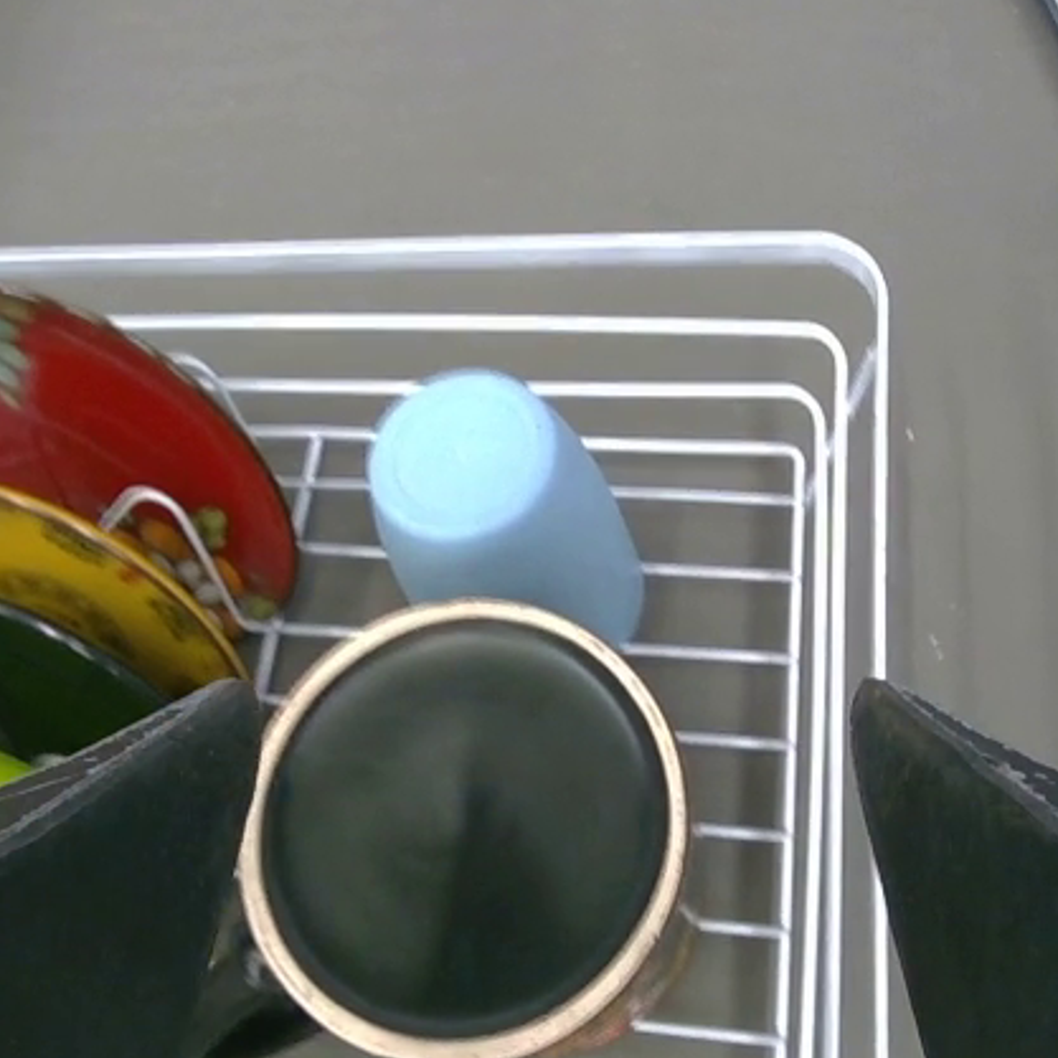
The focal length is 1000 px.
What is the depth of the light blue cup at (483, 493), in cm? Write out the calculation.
Actual size ≈ 7.0 cm
Edges: (369, 469), (625, 523)
Apparent size = sqrt((625 - 369)^2 + (523 - 469)^2) = 262 px
Depth = focal length * actual size / apparent size = 1000 * 7.0 / 262 = 26.7 cm
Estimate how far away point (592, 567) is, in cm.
26.6
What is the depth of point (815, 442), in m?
0.376
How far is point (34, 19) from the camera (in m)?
0.556
